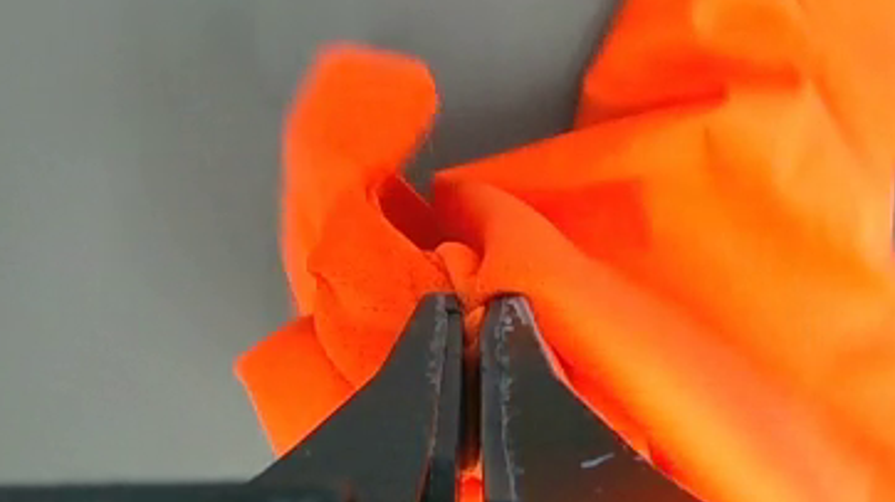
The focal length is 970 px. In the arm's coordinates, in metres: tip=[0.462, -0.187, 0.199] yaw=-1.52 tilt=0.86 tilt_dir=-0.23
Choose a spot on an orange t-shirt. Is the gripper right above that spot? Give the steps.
Orange t-shirt: pixel (703, 243)
Where the gripper would land: (388, 269)
Gap right in the picture ~ 0.124 m
Gap up in the picture ~ -0.006 m (measured in the arm's xy plane; from this camera angle, the point appears above the landing spot)
Picture right, in the arm's axes = (cos(yaw), sin(yaw)) = (cos(-1.52), sin(-1.52)) = (0.051, -0.999)
Picture up, in the arm's axes = (-sin(yaw), cos(yaw)) = (0.999, 0.051)
Move = gap right * picture right + gap up * picture up = 0.124 * (0.051, -0.999) + (-0.006) * (0.999, 0.051) = (0.000, -0.124) m
New position = tip + move = (0.462, -0.187) + (0.000, -0.124) = (0.462, -0.311) m
Length of the move = sqrt(0.000**2 + (-0.124)**2) = 0.124 m
Lined up (within 0.02 m)? 0.124 >= 0.02, so no
